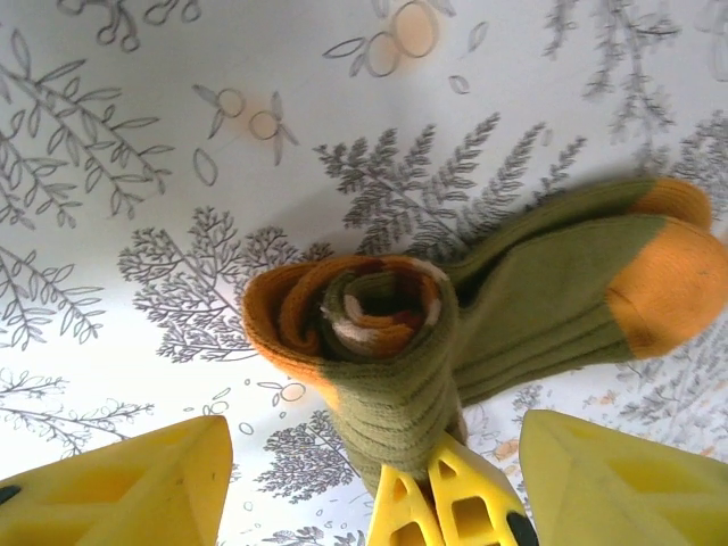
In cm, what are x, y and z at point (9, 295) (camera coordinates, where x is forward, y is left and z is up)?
(10.7, 8.7, -0.5)

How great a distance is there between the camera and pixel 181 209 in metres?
0.110

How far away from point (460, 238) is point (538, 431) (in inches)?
3.11

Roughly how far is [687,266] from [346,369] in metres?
0.144

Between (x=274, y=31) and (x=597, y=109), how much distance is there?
0.342 ft

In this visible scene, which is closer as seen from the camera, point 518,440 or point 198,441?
point 198,441

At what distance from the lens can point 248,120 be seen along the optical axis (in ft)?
0.344

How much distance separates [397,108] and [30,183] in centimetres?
8.8

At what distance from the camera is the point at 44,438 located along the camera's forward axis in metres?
0.133

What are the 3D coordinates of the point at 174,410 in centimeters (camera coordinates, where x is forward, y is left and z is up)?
(14.5, 6.4, -4.5)

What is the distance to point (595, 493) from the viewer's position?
0.206ft

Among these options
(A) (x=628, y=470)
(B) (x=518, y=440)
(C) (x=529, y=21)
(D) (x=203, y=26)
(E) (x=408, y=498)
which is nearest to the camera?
(A) (x=628, y=470)

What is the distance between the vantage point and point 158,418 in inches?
5.70

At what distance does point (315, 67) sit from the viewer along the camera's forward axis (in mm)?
104

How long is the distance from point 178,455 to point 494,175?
4.57 inches

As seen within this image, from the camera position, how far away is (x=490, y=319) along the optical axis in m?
0.166

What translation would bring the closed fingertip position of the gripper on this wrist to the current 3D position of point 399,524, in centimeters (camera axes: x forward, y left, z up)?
(4.2, -0.8, -4.3)

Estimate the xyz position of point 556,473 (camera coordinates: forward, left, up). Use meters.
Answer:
(0.076, -0.032, -0.034)

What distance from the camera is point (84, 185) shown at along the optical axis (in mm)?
100

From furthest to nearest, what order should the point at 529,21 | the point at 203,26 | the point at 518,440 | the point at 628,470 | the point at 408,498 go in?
the point at 518,440 > the point at 408,498 > the point at 529,21 > the point at 203,26 > the point at 628,470

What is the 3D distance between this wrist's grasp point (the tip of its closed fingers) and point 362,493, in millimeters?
145

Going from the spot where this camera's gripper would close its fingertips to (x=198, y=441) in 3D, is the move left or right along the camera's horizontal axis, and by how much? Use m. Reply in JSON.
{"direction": "left", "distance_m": 0.032}

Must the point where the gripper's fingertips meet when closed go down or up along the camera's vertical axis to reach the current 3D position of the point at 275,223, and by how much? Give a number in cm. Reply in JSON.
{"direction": "up", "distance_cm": 4.8}

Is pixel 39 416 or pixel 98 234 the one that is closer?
pixel 98 234

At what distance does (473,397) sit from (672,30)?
5.89 inches

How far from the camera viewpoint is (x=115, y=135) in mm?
96

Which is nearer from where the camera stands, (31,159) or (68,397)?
(31,159)
